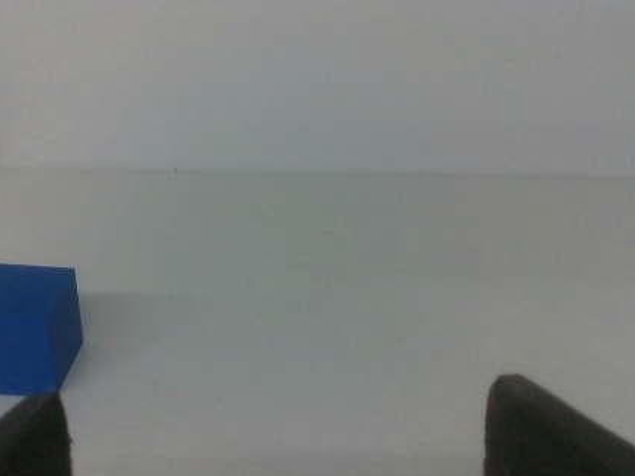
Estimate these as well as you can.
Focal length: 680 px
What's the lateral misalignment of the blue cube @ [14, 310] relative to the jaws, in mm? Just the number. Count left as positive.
128

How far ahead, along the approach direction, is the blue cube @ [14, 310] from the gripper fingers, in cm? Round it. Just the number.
21

